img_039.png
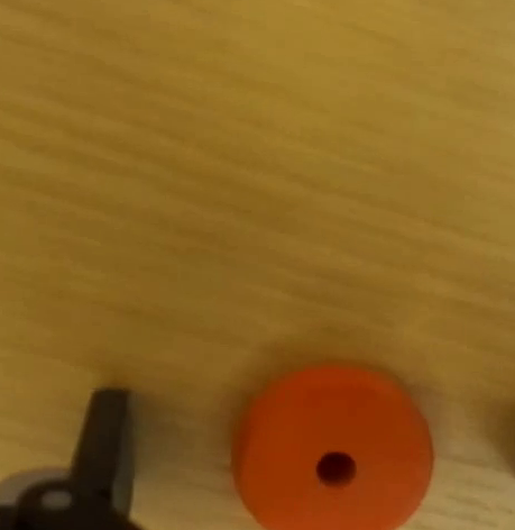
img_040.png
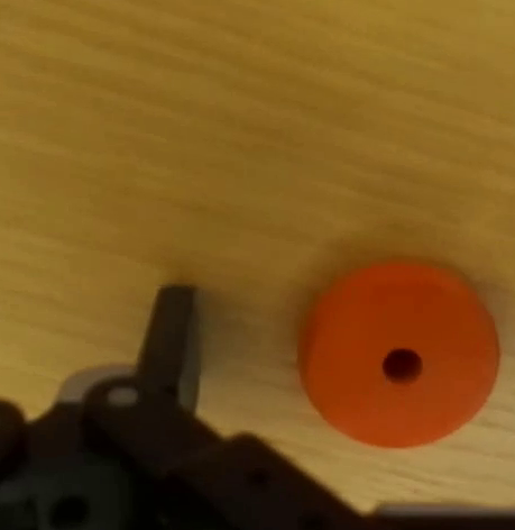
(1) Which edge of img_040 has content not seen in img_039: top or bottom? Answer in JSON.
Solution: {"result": "bottom"}
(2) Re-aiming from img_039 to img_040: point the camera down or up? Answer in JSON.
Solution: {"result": "down"}
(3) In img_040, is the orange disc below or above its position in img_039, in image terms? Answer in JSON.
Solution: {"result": "above"}
